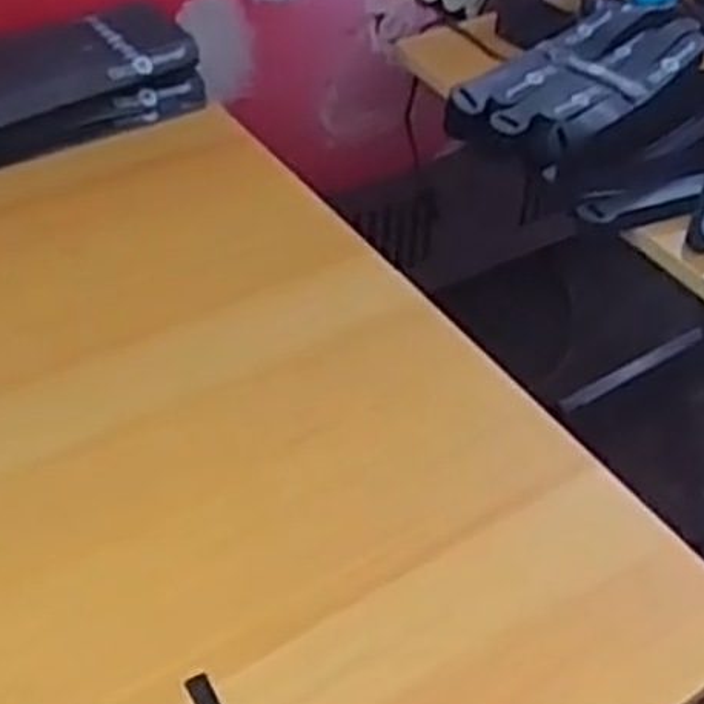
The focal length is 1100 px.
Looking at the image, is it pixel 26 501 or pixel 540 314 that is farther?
pixel 540 314

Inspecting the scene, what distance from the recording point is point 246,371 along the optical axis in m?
0.560

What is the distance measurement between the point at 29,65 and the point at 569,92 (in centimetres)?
38.2

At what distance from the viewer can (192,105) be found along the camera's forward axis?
30.81 inches

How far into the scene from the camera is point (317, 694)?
45.5 centimetres

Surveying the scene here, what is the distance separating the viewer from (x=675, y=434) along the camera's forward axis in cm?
127.5

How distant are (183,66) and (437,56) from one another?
0.258 m

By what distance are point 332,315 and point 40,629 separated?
0.696 ft

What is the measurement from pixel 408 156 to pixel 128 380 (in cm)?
57.0

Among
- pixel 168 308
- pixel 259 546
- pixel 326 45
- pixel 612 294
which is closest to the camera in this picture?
pixel 259 546

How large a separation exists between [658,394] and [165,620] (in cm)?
91.1

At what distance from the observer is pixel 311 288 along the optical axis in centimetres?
59.6

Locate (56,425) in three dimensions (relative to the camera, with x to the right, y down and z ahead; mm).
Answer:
(-141, 35, 539)

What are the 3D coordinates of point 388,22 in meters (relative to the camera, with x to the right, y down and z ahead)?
(0.032, -0.286, 0.953)

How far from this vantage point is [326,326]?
57.8cm

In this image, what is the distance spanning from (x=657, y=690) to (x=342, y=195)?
0.665 meters

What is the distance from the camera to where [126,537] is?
0.505 metres

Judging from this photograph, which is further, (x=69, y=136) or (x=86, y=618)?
(x=69, y=136)

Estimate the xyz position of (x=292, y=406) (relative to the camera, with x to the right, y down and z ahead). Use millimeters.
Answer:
(-29, 27, 550)

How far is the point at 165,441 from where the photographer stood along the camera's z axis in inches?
21.05

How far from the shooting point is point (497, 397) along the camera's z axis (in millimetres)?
570

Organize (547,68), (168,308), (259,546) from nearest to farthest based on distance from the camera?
(259,546) < (168,308) < (547,68)

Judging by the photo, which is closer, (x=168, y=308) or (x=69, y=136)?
(x=168, y=308)
